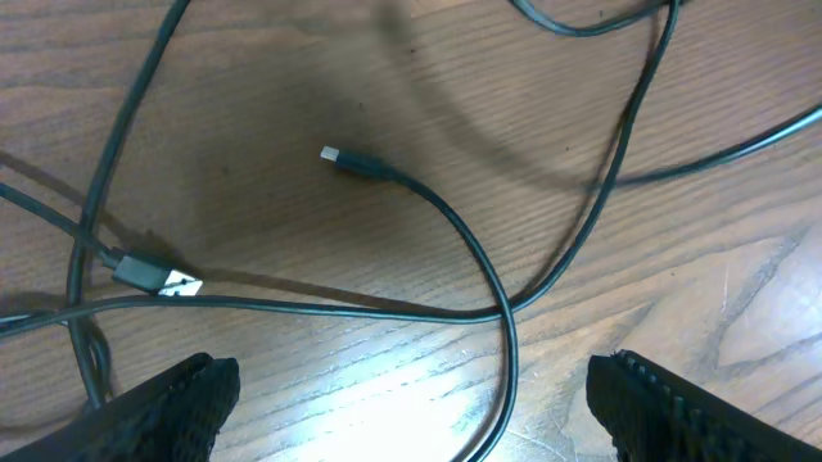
The camera is separated from the larger plug at [152, 272] by seven inches.
Relative to the jaws, the side-to-side position of the larger plug at [152, 272] is four inches to the left.
